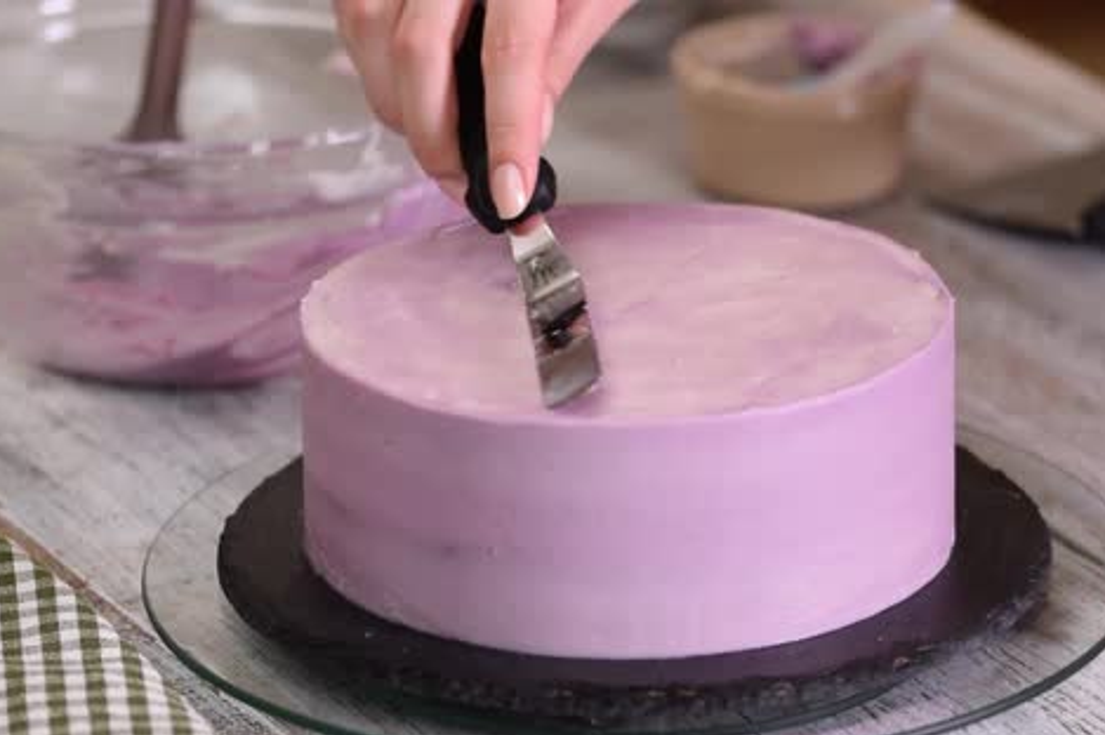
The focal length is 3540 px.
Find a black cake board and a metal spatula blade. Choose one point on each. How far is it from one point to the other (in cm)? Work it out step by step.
Black cake board: pixel (642, 689), depth: about 103.1 cm
Metal spatula blade: pixel (554, 314), depth: about 107.8 cm
Difference across the image: about 11.3 cm
Depth difference = 107.8 - 103.1 = 4.7 cm
Straight-line distance = sqrt(difference across the image^2 + depth difference^2) = sqrt(11.3^2 + 4.7^2) = 12.2 cm
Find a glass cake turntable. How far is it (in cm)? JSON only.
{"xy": [653, 705], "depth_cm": 102.6}
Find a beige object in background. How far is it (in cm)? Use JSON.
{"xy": [788, 118], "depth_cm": 149.0}
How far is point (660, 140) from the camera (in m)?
1.612
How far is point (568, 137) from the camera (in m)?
1.610
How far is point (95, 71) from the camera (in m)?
1.526
